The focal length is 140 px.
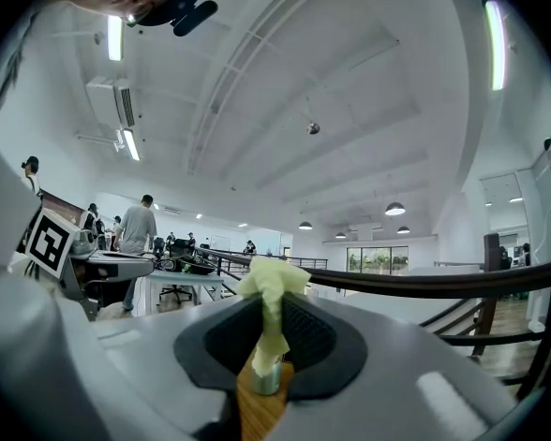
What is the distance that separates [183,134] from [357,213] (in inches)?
273.34

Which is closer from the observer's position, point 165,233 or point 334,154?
point 334,154

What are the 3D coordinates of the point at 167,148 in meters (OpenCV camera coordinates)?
(-2.945, -1.995, 3.074)

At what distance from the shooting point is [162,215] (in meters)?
4.886

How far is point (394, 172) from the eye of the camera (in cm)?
340.3

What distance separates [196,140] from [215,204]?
2.319m

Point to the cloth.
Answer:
[273, 291]

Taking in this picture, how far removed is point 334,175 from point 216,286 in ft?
14.113

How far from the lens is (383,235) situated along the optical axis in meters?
5.490

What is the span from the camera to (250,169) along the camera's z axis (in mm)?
4314

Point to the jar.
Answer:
[264,379]

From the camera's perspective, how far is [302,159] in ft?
12.256

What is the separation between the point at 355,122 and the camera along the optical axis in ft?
7.756

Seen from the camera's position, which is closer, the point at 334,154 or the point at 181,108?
the point at 181,108

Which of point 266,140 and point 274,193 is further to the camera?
point 274,193

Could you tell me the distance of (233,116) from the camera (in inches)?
97.59

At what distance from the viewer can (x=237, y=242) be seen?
6029 millimetres

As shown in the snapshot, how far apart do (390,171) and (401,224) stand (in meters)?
3.019

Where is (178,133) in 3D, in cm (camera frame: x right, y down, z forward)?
(-228.5, -208.6, 266.7)
